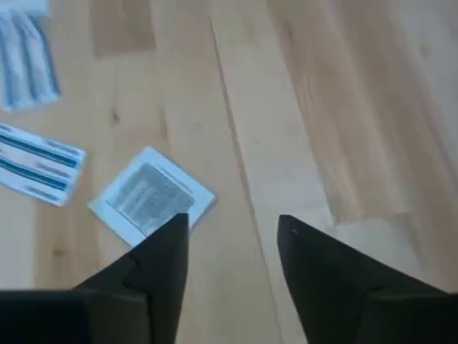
Question: Measure how far the small white packet located at x=154, y=192 is from the gripper's fingertips. [m] A rough figure will do.
Answer: Estimated at 0.08 m.

